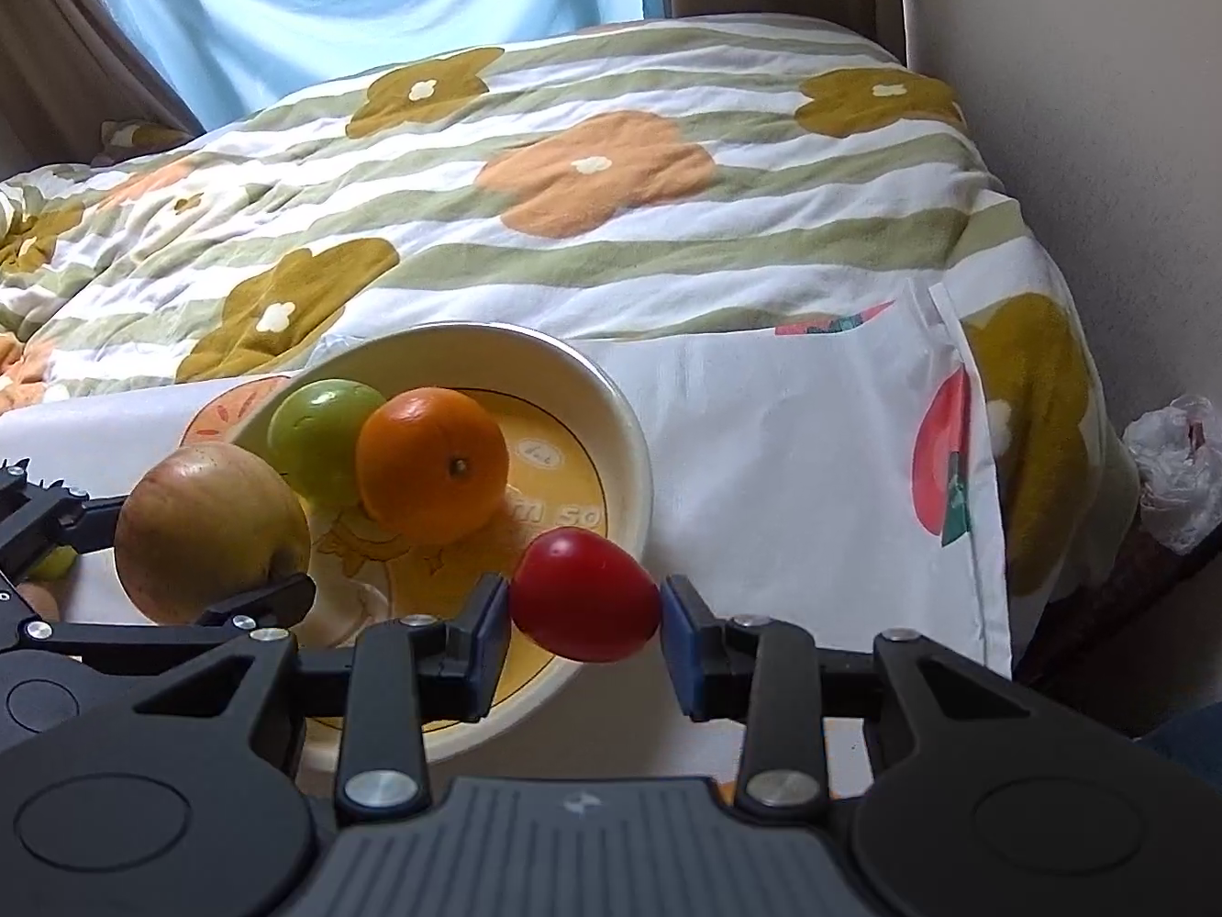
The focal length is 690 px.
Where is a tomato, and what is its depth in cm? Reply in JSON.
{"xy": [586, 595], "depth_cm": 13.3}
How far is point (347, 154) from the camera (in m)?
0.98
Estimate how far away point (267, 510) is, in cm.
21.0
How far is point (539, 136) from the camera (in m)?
0.87
